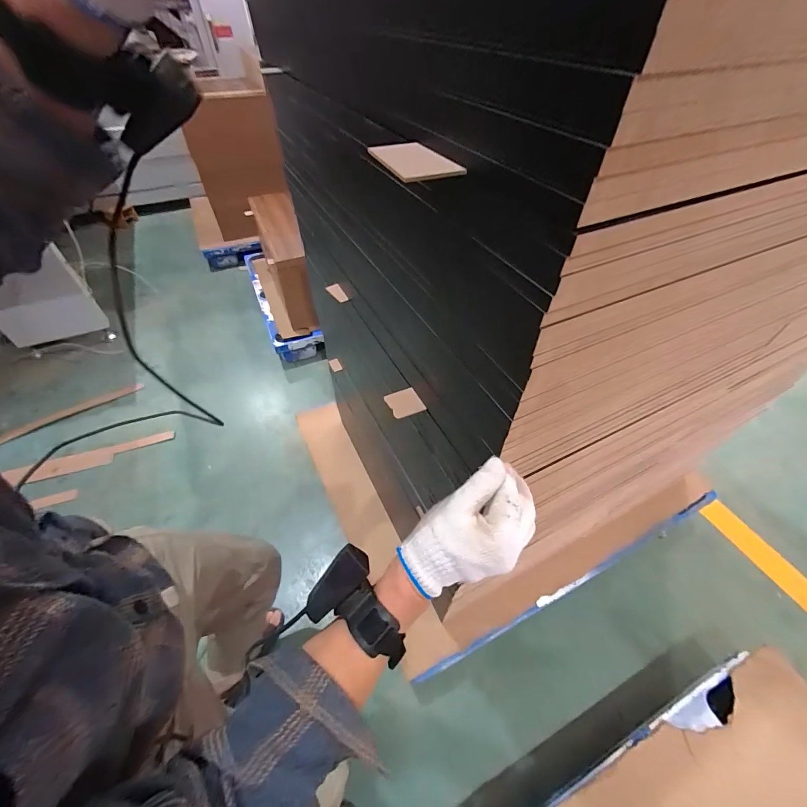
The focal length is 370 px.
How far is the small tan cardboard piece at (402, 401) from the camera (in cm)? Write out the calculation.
Edges: (383, 398), (426, 409)
Actual span ~ 6.3 cm
Apparent span = sqrt((426 - 383)**2 + (409 - 398)**2) = 44 px
Depth = focal length * actual span / apparent span = 370 * 6.3 / 44 = 53.0 cm
